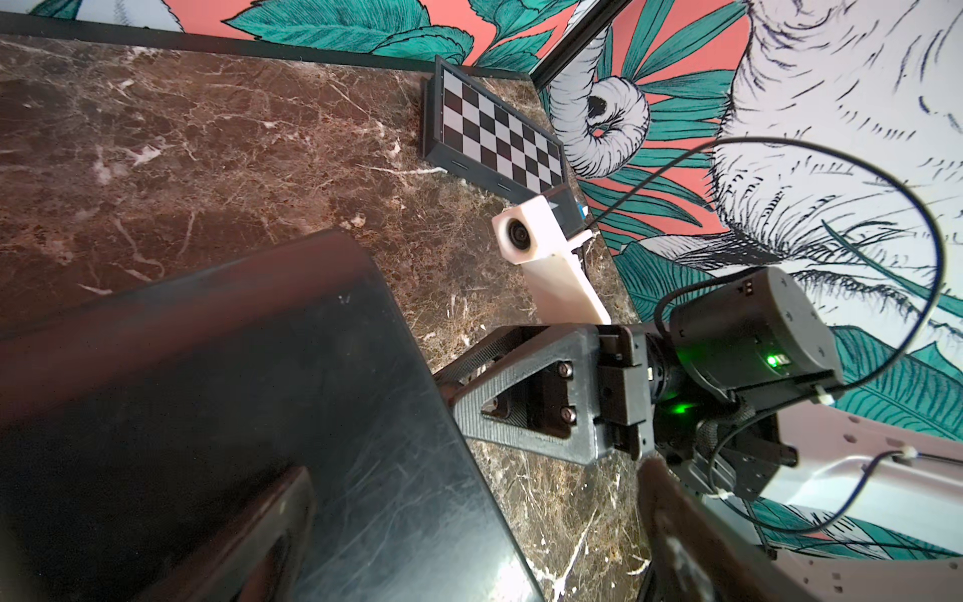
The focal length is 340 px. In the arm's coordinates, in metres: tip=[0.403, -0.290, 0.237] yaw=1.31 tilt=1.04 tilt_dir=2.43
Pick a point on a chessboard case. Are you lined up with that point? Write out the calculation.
Chessboard case: at (483, 141)
Where the gripper would land if lowered vertically: (416, 476)
Offset right in the picture ≈ 0.143 m
Offset up in the picture ≈ 0.355 m
Picture right, in the arm's axes = (cos(yaw), sin(yaw)) = (cos(1.31), sin(1.31)) = (0.258, 0.966)
Picture up, in the arm's axes = (-sin(yaw), cos(yaw)) = (-0.966, 0.258)
Move = offset right * picture right + offset up * picture up = 0.143 * (0.258, 0.966) + 0.355 * (-0.966, 0.258) = (-0.306, 0.230) m
Goal = tip + move = (0.403, -0.290) + (-0.306, 0.230) = (0.097, -0.060) m
Distance to move = sqrt((-0.306)^2 + 0.230^2) = 0.383 m
Lined up (within 0.02 m)? 0.383 >= 0.02, so no
